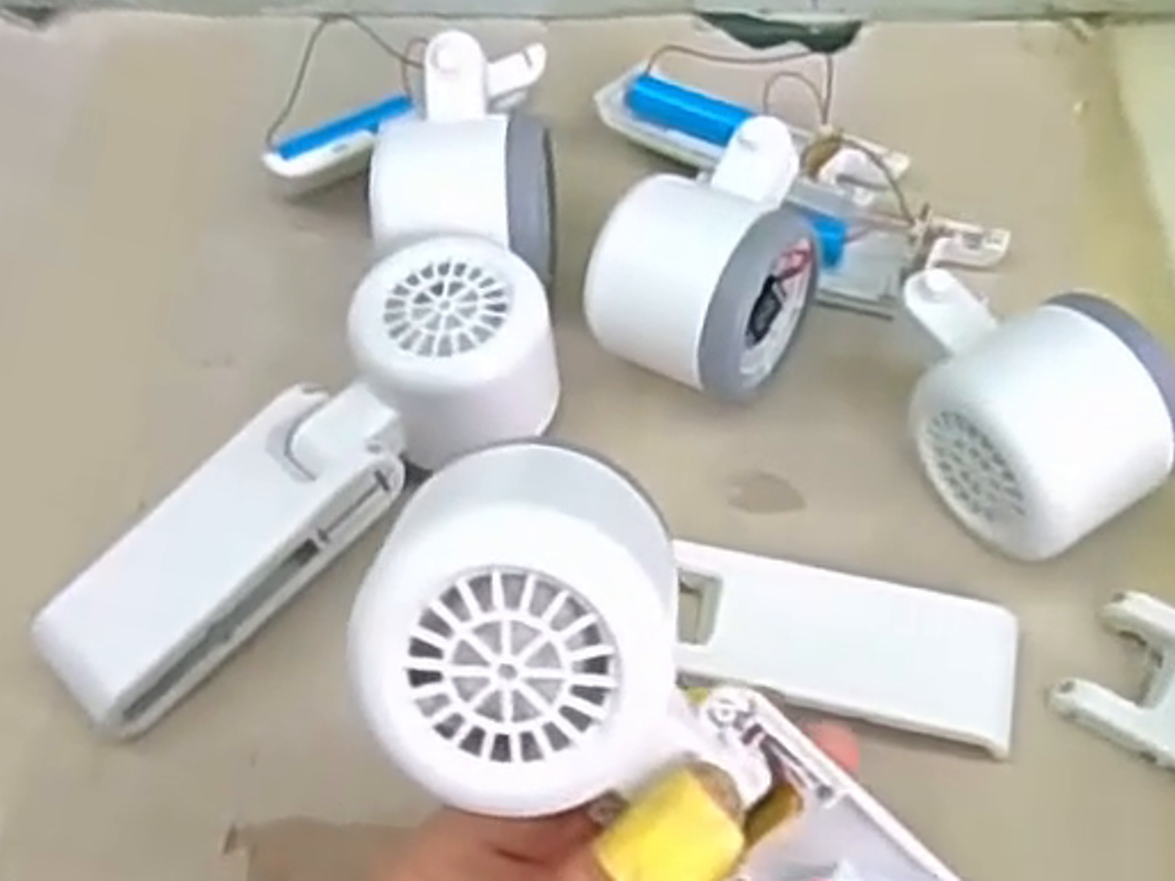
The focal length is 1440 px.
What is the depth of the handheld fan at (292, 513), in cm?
40.7
